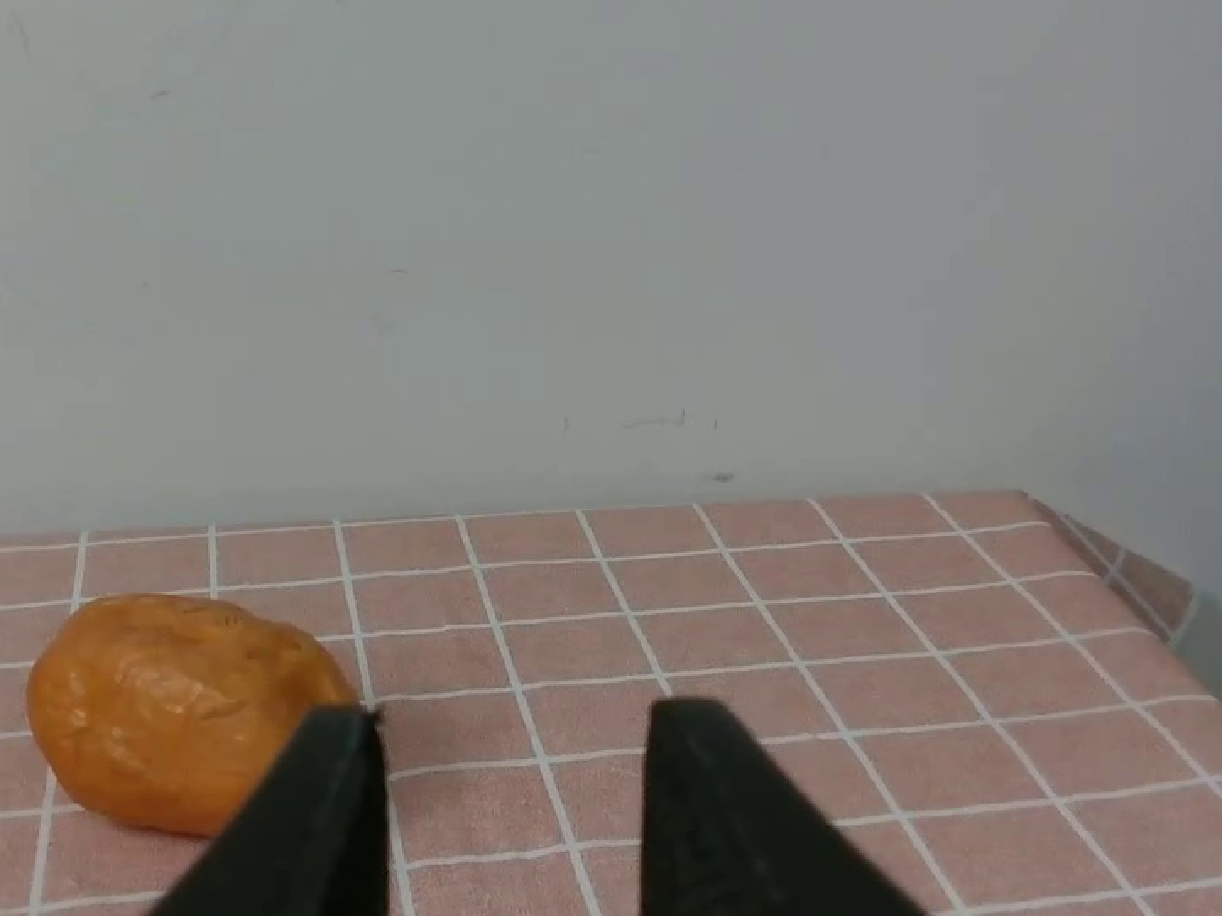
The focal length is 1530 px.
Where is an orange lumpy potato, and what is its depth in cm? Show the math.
Position in the image: (176, 681)
Endpoints: (71, 796), (257, 617)
Apparent size = √((257 − 71)² + (796 − 617)²) = 258 px
True size ≈ 6.9 cm
Depth = focal length × true size ÷ apparent size = 1530 × 6.9 ÷ 258 = 40.9 cm
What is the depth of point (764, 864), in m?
0.089
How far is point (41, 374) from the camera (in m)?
0.580
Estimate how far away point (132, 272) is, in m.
0.567
